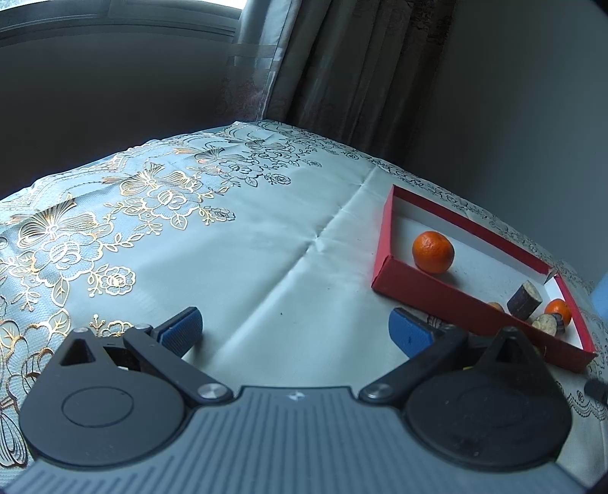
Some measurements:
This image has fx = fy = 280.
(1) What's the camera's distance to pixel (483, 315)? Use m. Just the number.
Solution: 0.19
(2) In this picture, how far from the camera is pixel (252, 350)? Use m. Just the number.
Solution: 0.15
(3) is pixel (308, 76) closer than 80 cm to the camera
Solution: yes
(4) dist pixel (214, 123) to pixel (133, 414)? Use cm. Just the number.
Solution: 78
